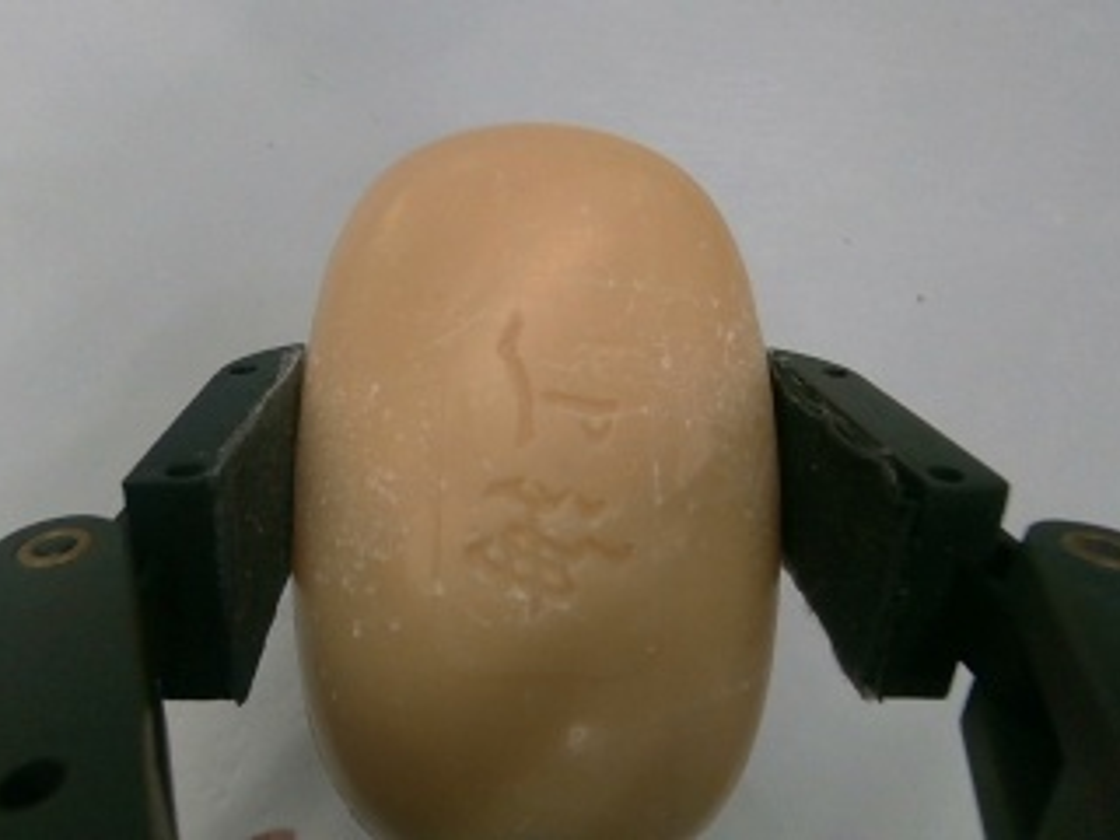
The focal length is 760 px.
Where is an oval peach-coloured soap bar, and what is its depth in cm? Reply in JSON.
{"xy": [537, 565], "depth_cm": 7.7}
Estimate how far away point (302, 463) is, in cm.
9.1
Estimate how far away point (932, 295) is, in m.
0.17
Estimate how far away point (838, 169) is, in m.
0.17
